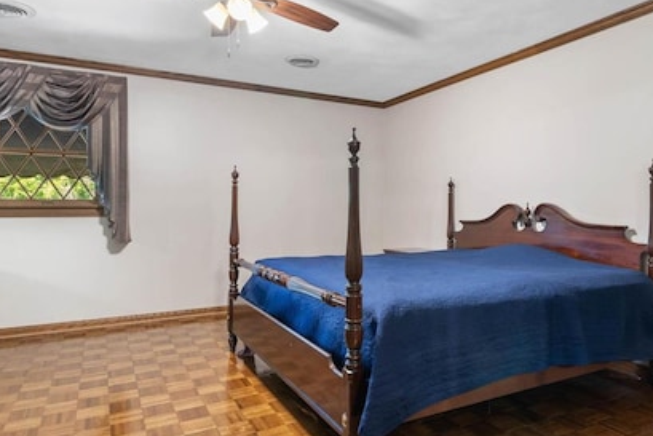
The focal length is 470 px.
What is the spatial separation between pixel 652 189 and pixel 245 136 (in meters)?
3.53

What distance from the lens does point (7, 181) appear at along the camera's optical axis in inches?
160

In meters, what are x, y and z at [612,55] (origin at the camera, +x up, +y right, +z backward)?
(1.06, 1.87, -2.93)

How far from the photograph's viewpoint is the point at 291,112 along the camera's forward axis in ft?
16.4

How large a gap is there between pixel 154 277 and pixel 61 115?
5.01 feet

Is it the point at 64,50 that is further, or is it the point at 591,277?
the point at 64,50

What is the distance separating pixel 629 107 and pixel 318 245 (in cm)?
320

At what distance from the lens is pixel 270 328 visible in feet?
8.83

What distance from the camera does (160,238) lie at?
447 cm

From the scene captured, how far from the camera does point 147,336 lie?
158 inches

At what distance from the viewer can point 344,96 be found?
17.0 ft

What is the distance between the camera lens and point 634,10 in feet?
9.03

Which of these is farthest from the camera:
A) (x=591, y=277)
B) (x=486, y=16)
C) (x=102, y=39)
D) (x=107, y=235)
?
(x=107, y=235)

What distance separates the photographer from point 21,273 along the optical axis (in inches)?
160

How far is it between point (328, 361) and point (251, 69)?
10.2ft

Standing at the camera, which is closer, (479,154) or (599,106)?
(599,106)

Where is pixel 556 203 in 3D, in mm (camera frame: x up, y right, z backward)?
(105, 1679, -3306)

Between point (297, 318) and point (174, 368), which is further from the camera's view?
point (174, 368)

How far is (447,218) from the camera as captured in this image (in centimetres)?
443

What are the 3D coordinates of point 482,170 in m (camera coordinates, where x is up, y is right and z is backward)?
(0.42, 1.38, -4.03)

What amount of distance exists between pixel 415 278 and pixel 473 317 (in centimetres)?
48

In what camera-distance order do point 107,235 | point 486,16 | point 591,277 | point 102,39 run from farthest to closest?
point 107,235
point 102,39
point 486,16
point 591,277

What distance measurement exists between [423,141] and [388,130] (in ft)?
2.30
